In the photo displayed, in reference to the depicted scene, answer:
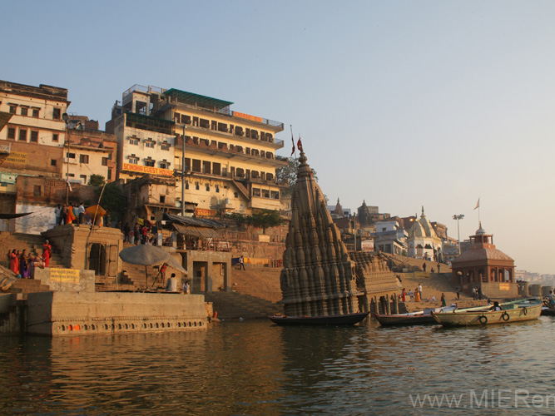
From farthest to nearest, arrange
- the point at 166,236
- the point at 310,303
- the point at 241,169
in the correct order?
the point at 241,169 → the point at 166,236 → the point at 310,303

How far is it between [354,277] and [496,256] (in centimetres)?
3999

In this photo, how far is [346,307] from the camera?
31.2 m

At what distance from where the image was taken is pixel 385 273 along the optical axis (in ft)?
125

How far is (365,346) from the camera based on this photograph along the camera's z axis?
1895 cm

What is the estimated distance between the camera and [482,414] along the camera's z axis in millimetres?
9028

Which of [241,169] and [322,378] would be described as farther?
[241,169]

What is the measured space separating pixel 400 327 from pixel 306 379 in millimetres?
18241

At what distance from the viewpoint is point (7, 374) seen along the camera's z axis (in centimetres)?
1130

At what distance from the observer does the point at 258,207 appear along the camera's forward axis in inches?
2617

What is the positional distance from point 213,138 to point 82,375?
180 feet

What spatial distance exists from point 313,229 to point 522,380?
69.3ft

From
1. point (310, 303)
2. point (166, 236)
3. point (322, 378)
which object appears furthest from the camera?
point (166, 236)

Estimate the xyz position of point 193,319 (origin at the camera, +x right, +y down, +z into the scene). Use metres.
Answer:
(-3.60, 4.76, 24.18)

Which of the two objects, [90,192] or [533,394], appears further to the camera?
[90,192]

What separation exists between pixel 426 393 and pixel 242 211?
54.2 m

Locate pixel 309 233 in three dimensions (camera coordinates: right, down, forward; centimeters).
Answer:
(190, 149, 3322)

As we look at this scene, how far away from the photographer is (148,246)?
79.8 feet

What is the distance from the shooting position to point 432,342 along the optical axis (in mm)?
20448

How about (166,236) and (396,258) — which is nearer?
(166,236)

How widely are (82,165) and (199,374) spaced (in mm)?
46809

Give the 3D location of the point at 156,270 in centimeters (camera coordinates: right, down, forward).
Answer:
(-707, 365, 3280)

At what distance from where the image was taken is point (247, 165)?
224 feet
